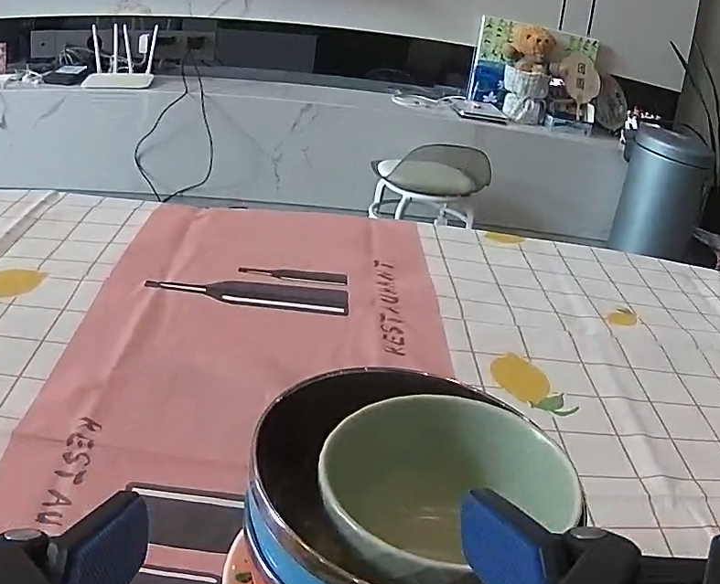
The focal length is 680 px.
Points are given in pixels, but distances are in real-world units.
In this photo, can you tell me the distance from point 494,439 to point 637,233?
1692 millimetres

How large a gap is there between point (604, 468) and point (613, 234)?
62.20 inches

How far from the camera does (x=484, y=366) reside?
0.514 meters

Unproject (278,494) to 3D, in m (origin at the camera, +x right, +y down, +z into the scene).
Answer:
(-0.026, 0.065, 0.211)

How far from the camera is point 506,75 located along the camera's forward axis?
6.162 ft

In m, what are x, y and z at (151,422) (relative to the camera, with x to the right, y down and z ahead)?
(-0.127, 0.079, 0.399)

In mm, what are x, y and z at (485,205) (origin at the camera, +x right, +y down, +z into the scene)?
(352, -245, 1885)

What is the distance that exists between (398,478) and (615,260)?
0.587 m

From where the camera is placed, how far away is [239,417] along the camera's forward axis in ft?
1.374

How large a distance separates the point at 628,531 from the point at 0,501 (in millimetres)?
362

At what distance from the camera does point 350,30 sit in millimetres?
1896

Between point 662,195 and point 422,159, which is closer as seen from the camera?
point 422,159

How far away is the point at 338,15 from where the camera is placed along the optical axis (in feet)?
6.107

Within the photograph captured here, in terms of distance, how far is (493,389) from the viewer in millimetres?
489

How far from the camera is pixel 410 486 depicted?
0.259m

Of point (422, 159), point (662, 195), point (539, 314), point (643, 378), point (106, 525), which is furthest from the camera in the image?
point (662, 195)

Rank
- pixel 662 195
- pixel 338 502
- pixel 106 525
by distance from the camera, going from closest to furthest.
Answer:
1. pixel 106 525
2. pixel 338 502
3. pixel 662 195

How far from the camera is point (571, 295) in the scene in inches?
25.66

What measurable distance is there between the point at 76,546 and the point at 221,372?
0.362 meters

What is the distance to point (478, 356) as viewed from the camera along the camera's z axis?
524 mm

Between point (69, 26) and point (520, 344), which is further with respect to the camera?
point (69, 26)

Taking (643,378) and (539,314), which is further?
(539,314)

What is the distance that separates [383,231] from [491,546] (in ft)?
2.014
